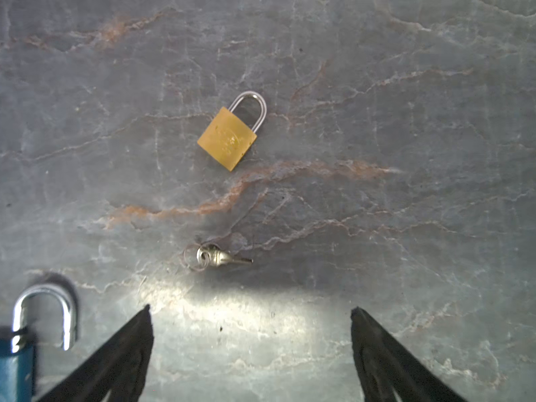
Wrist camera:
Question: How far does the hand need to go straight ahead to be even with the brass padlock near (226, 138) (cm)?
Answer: Looks like 6.1 centimetres.

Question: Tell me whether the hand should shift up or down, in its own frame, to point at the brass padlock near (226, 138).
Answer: It's up.

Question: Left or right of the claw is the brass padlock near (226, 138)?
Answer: For the brass padlock near (226, 138), it's left.

